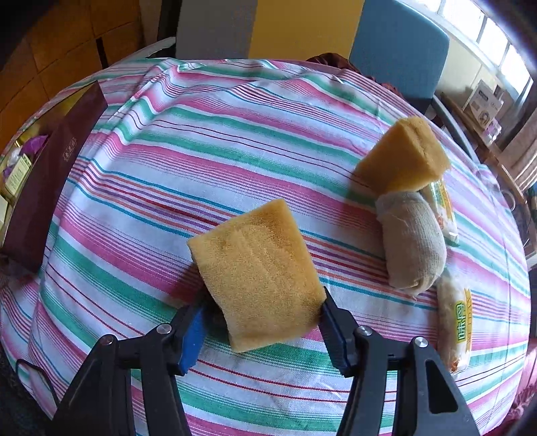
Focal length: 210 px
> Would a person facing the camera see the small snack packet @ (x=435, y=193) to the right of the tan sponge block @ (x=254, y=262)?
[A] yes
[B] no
B
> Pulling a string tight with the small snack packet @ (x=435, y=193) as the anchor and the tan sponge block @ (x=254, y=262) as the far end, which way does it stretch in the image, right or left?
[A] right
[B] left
B
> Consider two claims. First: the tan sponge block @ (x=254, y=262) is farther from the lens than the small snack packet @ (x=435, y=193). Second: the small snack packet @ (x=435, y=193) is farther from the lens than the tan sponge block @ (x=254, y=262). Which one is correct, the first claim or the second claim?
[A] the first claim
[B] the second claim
B
